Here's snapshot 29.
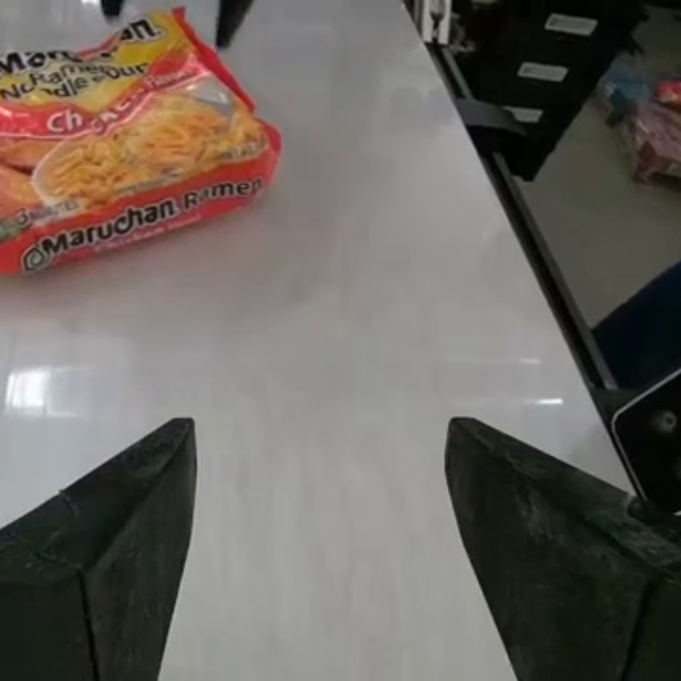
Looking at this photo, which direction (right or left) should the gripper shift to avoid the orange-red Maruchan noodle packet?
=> right
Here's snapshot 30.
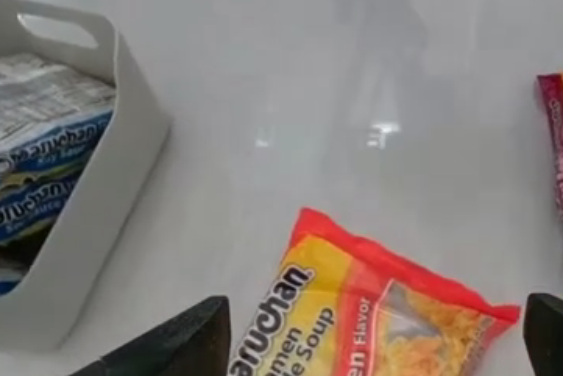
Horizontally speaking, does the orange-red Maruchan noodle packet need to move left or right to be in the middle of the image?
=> left
